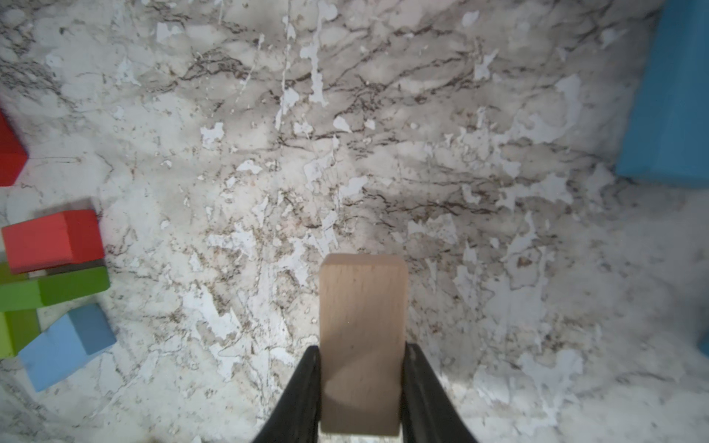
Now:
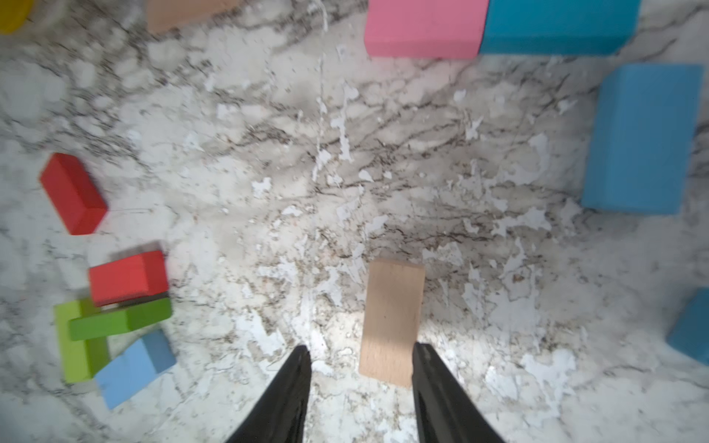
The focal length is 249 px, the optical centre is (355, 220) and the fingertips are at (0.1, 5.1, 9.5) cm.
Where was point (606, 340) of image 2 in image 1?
[624, 342]
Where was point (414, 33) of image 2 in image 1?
out of view
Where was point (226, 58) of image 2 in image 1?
out of view
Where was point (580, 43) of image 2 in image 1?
out of view
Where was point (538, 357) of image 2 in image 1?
[539, 357]
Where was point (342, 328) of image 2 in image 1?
[307, 312]
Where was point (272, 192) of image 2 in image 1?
[225, 142]
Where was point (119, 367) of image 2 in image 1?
[44, 346]
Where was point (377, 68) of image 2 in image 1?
out of view
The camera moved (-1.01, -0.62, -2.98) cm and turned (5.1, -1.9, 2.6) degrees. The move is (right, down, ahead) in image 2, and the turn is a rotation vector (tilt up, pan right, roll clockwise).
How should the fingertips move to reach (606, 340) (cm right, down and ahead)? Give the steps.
Match in image 1: (624, 342)
Lens distortion: small
Corrected for the turn = (624, 342) rotated by (-5.1, 1.9, -2.6) degrees = (663, 362)
Shift in x = 663 - 606 = 57 px
Pixels from centre = 663 - 355 = 308 px
Depth = (focal length * move right - pixels from centre * move ahead) / shift = (249 * (-1.01) - 308 * (-2.98)) / 57 = (-251.49 - (-917.84)) / 57 = 666.35 / 57 = 11.7 cm
Right of the camera ~ 11.9 cm
Down from the camera ~ 5.3 cm
From the fingertips = (right, down, depth) - fingertips = (11.9, 5.3, 11.7) - (0.1, 5.1, 9.5) = (11.8, 0.2, 2.2) cm
If I closed now, would that point be between the fingertips? no
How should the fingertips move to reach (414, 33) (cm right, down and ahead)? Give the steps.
Match in image 1: out of view, so can't triangulate
Estimated depth ~ 12.9 cm
Right of the camera ~ 3.1 cm
Down from the camera ~ -9.1 cm
From the fingertips = (right, down, depth) - fingertips = (3.1, -9.1, 12.9) - (0.1, 5.1, 9.5) = (3.0, -14.2, 3.4) cm
If I closed now, would that point be between the fingertips? no
